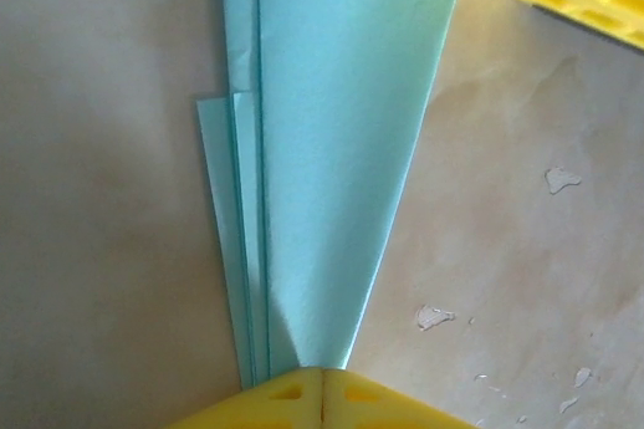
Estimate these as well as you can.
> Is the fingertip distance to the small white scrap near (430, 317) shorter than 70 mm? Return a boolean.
true
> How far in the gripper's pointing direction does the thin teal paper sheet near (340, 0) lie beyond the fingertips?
2.5 cm
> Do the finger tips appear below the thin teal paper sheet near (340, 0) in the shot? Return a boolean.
true
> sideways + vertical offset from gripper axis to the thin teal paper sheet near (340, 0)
right 0.3 cm, up 6.8 cm
